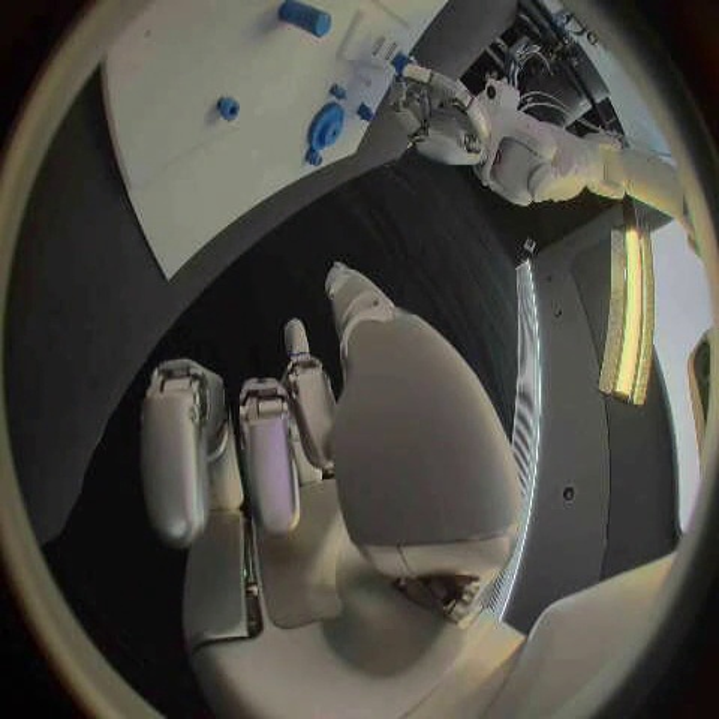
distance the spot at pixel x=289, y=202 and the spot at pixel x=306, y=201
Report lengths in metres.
Around 0.063 m.
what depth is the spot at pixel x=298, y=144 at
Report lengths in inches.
Around 8.0 in.
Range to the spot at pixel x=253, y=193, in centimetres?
Around 21.0 cm.
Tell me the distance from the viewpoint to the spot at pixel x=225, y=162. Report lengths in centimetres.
Around 13.6 cm.
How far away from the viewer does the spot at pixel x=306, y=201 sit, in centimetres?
Around 37.0 cm.
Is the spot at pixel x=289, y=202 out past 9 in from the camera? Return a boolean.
True
